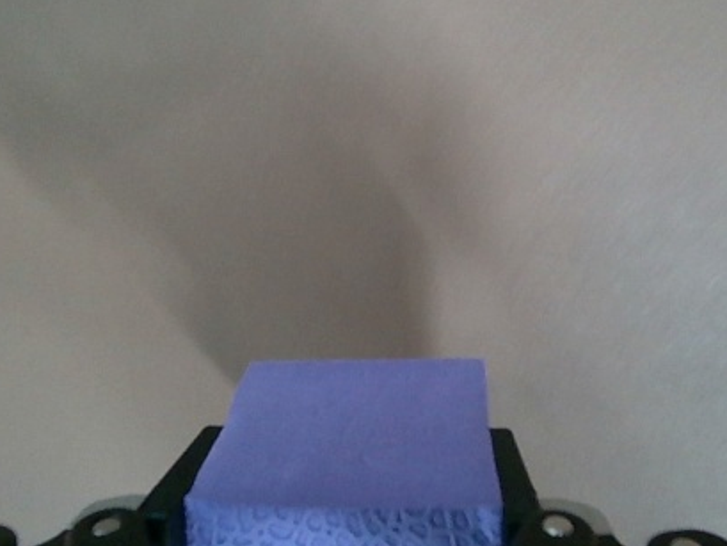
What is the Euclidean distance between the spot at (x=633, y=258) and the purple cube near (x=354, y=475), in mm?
117 mm

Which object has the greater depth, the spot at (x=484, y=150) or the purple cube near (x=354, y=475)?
the spot at (x=484, y=150)

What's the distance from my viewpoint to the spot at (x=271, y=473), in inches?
5.2 in

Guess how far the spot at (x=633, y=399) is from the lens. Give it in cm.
21.9 cm

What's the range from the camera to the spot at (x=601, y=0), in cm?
17.8 cm

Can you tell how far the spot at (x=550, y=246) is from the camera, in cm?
20.5 cm

